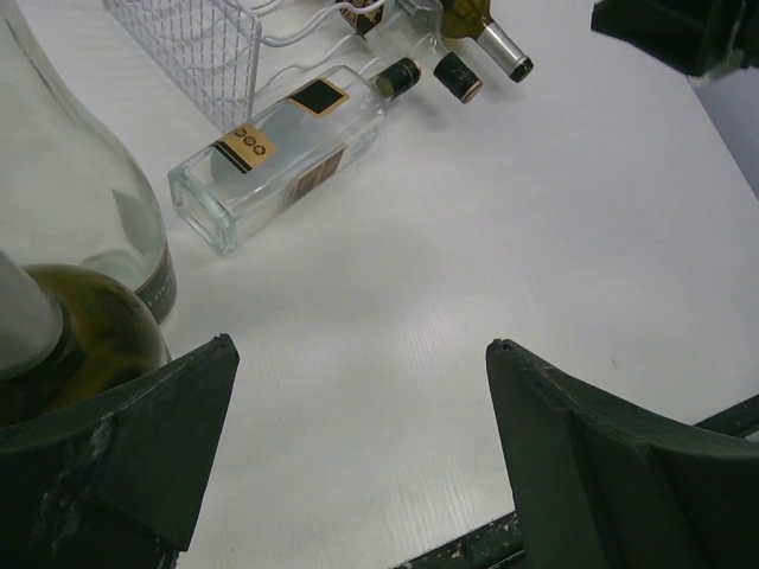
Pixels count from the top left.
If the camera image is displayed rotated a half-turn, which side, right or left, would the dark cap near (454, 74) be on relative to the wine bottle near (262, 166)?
left
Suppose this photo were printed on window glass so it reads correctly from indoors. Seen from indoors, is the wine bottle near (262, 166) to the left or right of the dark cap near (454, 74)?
left
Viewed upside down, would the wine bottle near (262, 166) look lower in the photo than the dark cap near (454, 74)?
no
